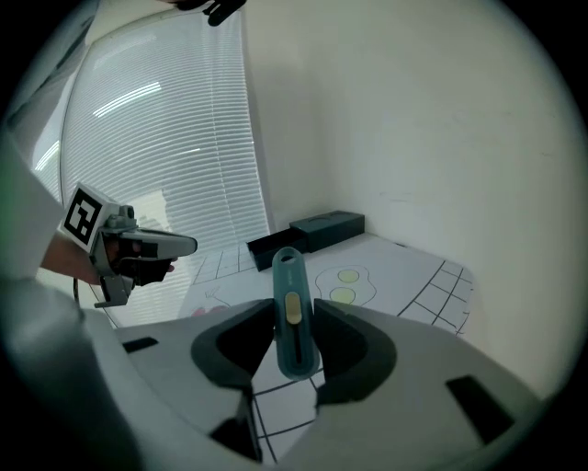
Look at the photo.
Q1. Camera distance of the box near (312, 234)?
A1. Depth: 38.5 centimeters.

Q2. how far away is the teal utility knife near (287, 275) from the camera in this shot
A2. I'd say 11.5 centimeters.

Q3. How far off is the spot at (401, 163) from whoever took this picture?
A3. 28.4 centimeters from the camera.

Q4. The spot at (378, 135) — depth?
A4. Its depth is about 31.2 centimeters.

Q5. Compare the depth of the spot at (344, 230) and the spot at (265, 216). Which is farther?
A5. Looks like the spot at (265, 216).

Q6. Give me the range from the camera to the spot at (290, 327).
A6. The depth is 9.4 centimeters.

